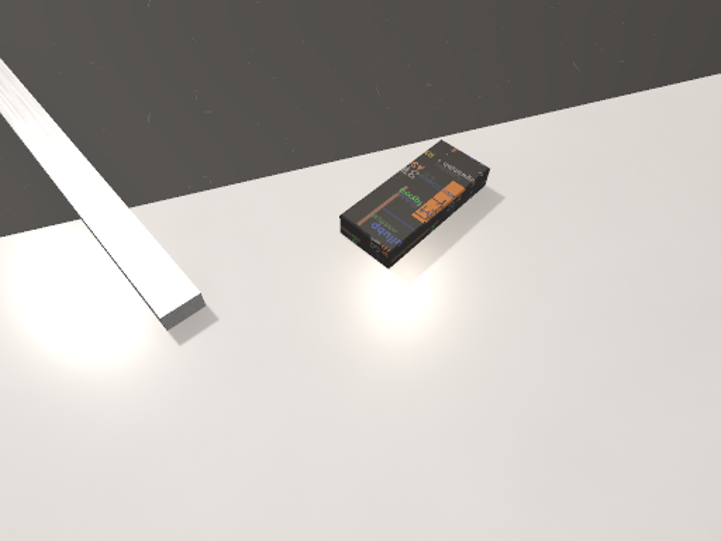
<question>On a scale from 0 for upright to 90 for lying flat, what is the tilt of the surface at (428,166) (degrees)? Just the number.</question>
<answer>90</answer>
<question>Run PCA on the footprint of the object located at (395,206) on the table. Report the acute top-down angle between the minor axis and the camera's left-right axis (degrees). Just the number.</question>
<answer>41</answer>
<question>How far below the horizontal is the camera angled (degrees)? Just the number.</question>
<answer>54</answer>
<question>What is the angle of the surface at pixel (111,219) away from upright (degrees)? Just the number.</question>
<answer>90</answer>
